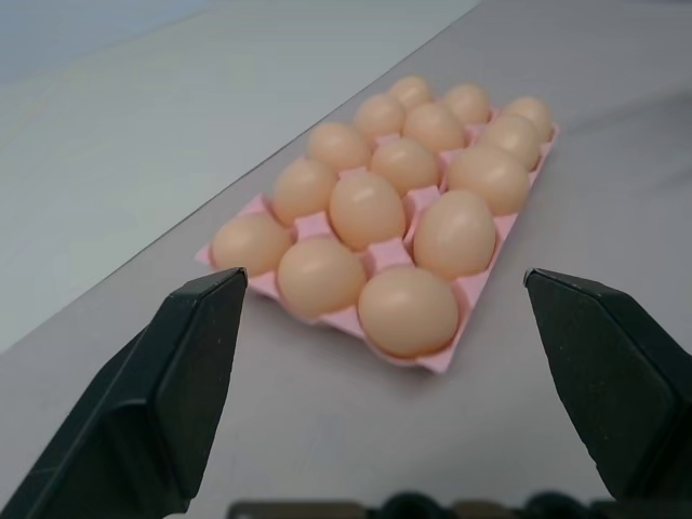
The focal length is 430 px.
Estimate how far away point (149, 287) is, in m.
0.24
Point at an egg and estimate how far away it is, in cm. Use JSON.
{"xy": [407, 305], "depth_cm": 17.0}
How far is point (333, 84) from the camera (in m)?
0.43
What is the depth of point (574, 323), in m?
0.09
